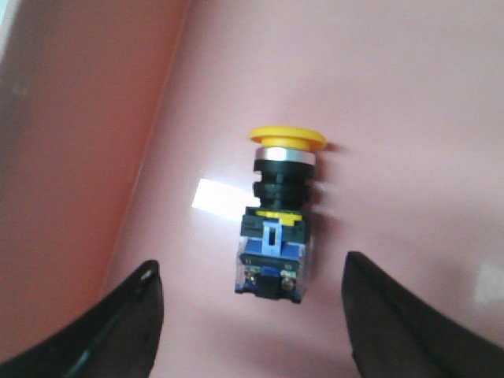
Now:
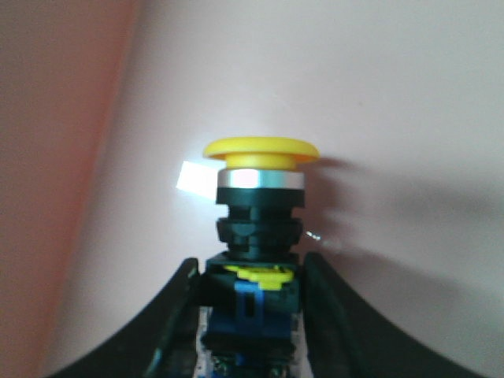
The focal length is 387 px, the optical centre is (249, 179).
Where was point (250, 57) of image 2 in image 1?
[263, 77]
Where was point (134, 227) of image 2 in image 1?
[172, 209]
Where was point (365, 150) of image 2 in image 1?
[352, 147]
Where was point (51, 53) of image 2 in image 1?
[119, 75]
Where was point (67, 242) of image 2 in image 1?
[119, 221]
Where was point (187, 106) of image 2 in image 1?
[214, 115]
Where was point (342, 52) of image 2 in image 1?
[335, 73]
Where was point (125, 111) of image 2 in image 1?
[166, 119]
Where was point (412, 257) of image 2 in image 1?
[389, 229]
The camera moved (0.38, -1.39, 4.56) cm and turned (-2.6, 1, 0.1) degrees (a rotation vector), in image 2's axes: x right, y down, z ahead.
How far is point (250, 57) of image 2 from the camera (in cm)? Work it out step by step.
Same point in image 1: (263, 77)
Lens distortion: small
With the camera's turn undone = (263, 77) rotated by (2.6, -1, -0.1) degrees = (256, 58)
Shift in x = 256 - 250 = 6 px, too small to triangulate
Depth by eye ~ 16.5 cm
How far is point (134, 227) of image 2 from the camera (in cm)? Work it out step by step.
Same point in image 1: (172, 209)
Lens distortion: small
With the camera's turn undone = (172, 209) rotated by (2.6, -1, -0.1) degrees = (165, 192)
Shift in y = 192 - 227 = -35 px
Pixels from centre = 192 - 179 = 13 px
Depth = (focal length * move down - pixels from centre * move ahead) / shift = (387 * (-1.39) - 13 * 4.56) / (-35) = (-537.93 - 59.28) / (-35) = -597.21 / (-35) = 17.1 cm
